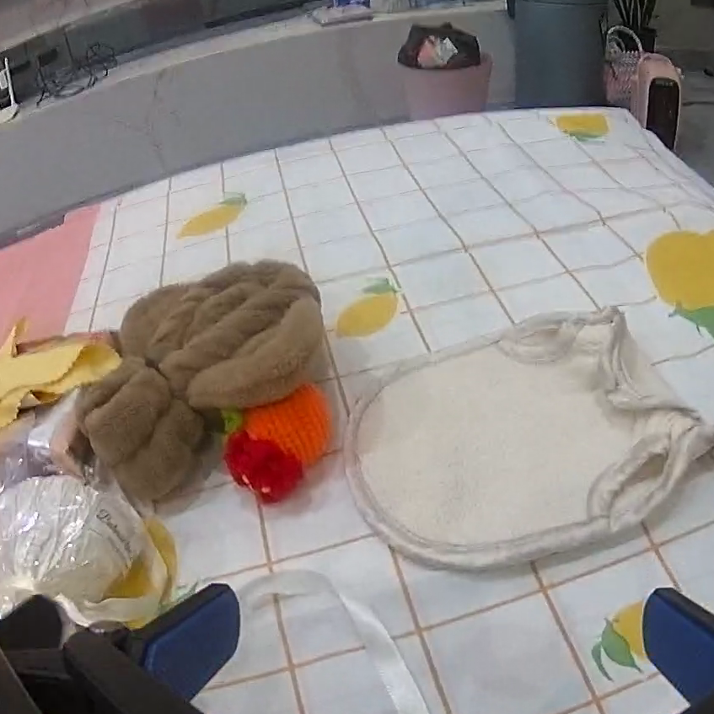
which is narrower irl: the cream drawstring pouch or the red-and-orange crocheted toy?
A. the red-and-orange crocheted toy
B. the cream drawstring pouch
A
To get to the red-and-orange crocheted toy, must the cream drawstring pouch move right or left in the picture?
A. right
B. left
B
